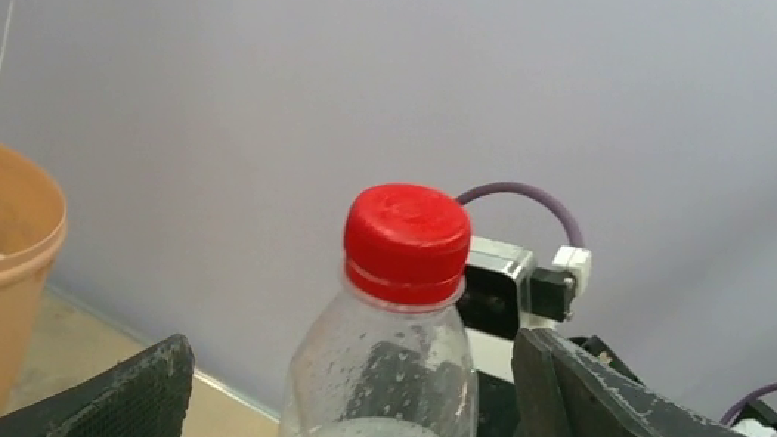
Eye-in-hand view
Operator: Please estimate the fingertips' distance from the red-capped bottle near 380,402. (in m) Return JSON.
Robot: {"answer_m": 0.027}
